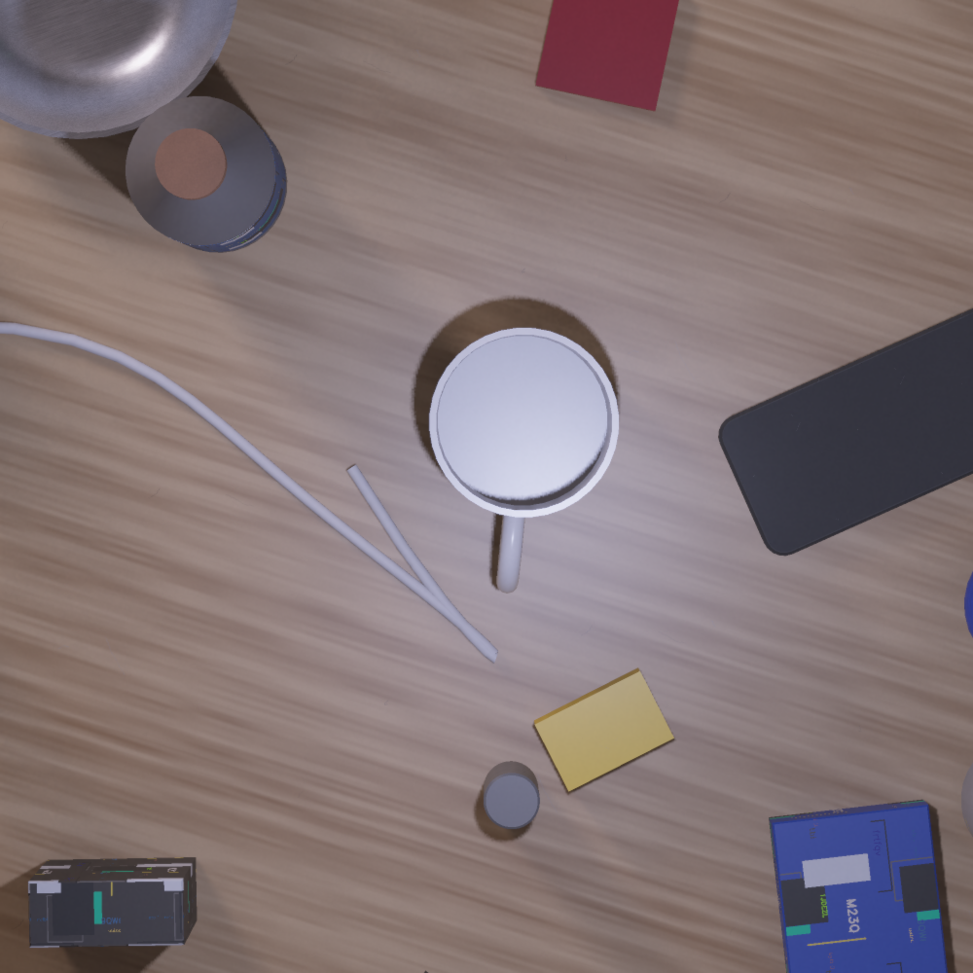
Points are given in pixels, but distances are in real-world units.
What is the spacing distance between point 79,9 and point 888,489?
0.442m

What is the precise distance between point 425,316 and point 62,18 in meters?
0.220

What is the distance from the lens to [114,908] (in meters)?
1.938

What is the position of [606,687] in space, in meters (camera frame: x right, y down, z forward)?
(0.056, 0.094, 2.003)

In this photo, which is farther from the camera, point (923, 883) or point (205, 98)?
point (923, 883)

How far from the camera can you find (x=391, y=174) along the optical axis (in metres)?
2.018

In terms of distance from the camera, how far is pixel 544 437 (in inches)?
79.43

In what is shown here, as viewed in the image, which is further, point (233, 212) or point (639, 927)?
point (639, 927)

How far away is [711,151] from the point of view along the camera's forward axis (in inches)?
79.45

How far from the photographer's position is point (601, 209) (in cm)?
201.9

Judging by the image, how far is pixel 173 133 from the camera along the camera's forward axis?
182.1cm

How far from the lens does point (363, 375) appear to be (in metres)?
2.021

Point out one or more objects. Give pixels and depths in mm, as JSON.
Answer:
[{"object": "box", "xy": [113, 902], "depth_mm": 1938}, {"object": "cylinder", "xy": [511, 795], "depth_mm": 1964}]

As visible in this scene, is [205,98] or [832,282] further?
[832,282]

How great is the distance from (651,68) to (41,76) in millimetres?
286

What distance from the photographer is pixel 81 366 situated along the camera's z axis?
2.020 metres

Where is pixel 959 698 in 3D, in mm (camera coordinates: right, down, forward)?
(224, 100, 2025)

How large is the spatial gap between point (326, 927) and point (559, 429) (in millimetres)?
260
